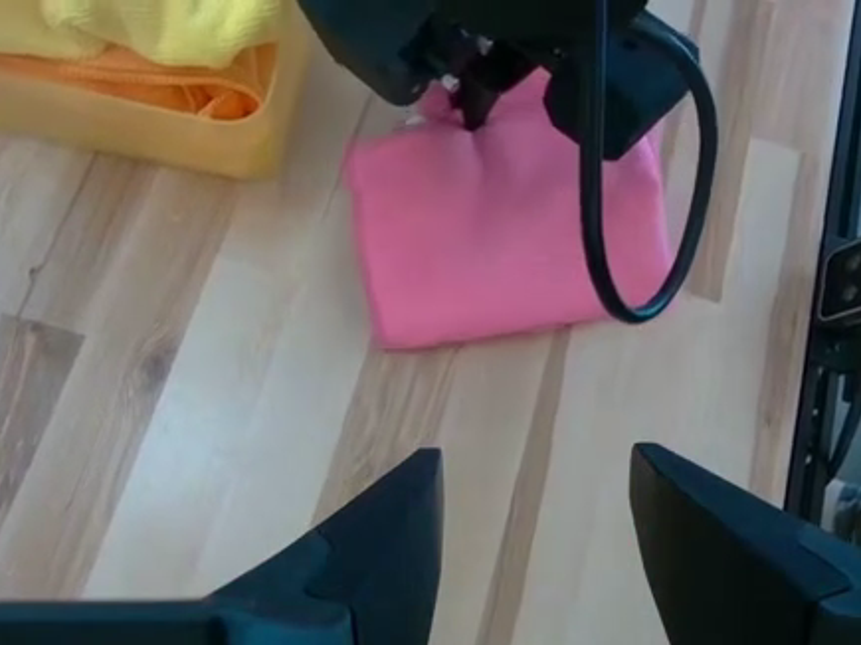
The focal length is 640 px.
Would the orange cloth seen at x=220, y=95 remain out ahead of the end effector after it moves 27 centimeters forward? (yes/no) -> No.
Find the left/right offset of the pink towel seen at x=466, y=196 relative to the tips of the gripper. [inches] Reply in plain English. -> The lateral shift required before the jaws line up with the pink towel seen at x=466, y=196 is 0.6 inches left.
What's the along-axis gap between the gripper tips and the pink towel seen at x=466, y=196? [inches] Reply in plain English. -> In the gripper's forward direction, the gap from the tips to the pink towel seen at x=466, y=196 measures 10.0 inches.
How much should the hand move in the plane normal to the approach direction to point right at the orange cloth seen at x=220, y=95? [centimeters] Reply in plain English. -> The alignment correction needed for the orange cloth seen at x=220, y=95 in the gripper's frame is 12.5 centimeters left and 7.0 centimeters up.
